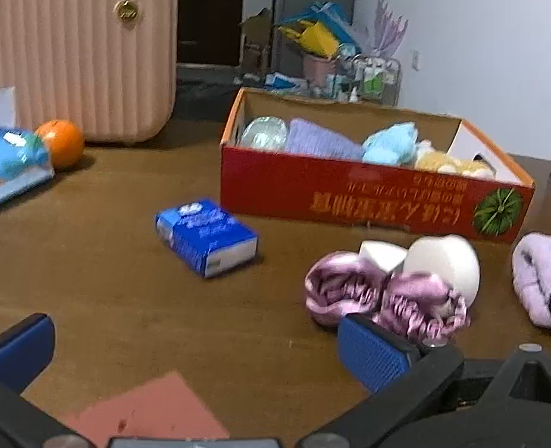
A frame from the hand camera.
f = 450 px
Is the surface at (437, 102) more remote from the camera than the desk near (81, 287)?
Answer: yes
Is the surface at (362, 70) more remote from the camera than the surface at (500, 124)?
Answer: yes
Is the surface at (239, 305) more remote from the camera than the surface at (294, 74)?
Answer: no
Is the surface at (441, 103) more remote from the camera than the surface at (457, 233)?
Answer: yes
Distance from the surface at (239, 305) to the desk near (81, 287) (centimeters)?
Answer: around 12 cm
